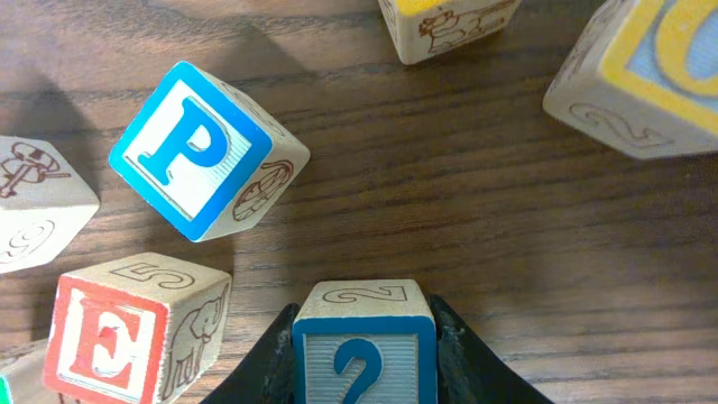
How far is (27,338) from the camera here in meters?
0.12

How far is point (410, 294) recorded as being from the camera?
9.0 centimetres

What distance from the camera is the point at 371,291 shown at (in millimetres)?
94

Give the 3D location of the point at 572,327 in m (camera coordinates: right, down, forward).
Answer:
(0.059, 0.034, 0.098)

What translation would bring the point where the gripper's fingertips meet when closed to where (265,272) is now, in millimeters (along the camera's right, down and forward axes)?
(-27, -13, 15)

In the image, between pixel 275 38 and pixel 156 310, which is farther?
pixel 275 38

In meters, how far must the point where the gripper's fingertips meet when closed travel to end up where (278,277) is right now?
0.03

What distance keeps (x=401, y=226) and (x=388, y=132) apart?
2.7 centimetres

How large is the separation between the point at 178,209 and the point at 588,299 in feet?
0.35

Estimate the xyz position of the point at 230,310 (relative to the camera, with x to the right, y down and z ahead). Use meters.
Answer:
(-0.038, 0.034, 0.112)

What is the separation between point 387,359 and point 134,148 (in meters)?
0.07

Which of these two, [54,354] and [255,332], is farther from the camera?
[255,332]

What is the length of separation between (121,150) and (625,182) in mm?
125

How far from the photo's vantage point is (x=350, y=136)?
10.5 cm

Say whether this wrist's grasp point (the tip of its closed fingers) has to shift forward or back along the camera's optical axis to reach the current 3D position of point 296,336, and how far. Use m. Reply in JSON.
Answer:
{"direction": "back", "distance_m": 0.018}

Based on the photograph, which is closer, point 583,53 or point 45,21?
point 583,53

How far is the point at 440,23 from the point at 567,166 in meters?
0.05

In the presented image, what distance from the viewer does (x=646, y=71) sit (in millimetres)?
66

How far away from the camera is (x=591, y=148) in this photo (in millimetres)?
96

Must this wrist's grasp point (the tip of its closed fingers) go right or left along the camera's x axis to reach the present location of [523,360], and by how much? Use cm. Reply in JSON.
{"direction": "right", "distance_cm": 4.7}

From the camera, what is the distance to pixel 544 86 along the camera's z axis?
9.7 centimetres

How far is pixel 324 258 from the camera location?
10.7cm

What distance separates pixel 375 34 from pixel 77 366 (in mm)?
114

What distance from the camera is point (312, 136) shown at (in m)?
0.11

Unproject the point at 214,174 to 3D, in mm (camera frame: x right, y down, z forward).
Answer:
(-30, -6, 79)
